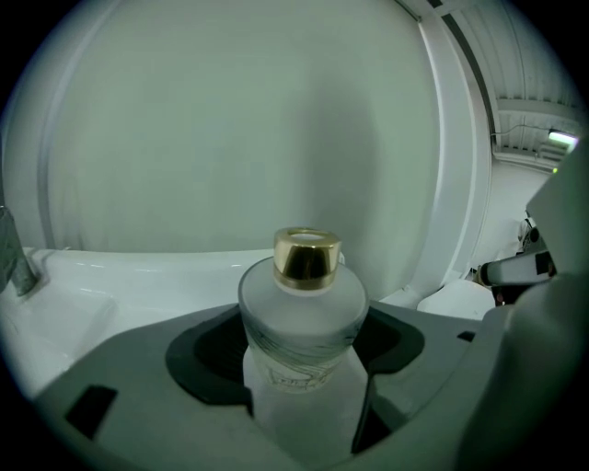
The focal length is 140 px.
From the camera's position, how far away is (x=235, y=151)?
0.715ft

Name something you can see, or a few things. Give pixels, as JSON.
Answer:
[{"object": "bottle", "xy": [304, 317]}]

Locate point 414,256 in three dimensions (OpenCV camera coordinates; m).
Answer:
(0.659, 0.120, 0.625)

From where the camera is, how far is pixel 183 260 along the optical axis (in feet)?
0.431

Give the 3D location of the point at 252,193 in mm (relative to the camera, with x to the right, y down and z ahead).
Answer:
(-82, -79, 254)

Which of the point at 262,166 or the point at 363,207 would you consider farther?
the point at 363,207

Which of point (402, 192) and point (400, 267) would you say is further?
point (400, 267)

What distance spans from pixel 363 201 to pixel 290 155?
0.230 meters

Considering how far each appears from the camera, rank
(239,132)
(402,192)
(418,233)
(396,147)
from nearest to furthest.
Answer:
1. (239,132)
2. (396,147)
3. (402,192)
4. (418,233)

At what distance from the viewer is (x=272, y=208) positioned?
277 mm

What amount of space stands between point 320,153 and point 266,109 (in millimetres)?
142

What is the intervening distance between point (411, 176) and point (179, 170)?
2.268 ft

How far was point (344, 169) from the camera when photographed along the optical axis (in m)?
0.305

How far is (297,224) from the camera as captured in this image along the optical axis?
0.307 meters

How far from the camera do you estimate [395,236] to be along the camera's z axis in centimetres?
47.3

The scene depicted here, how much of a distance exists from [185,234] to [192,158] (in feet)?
0.465

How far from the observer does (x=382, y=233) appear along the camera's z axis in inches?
16.94

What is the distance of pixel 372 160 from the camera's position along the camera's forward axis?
324 millimetres
